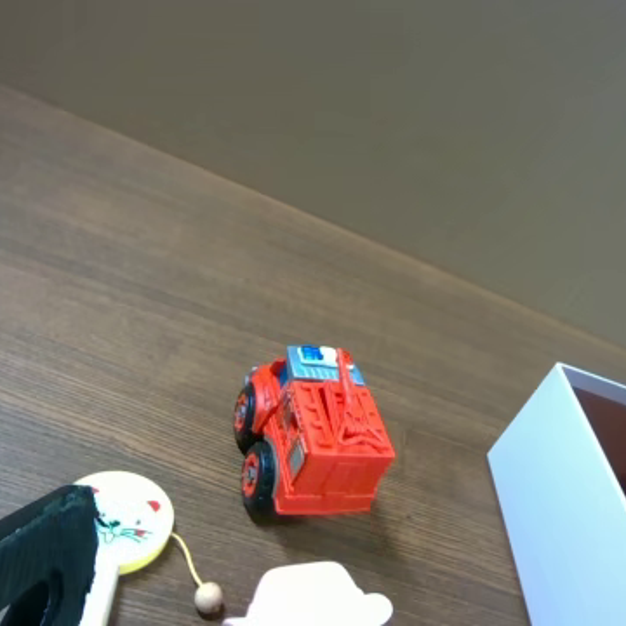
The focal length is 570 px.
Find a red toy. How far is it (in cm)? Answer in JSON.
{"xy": [310, 428], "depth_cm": 25.9}
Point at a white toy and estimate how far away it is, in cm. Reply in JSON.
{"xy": [306, 593], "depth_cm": 22.0}
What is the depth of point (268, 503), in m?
0.279
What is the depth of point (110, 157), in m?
0.539
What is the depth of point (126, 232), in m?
0.448
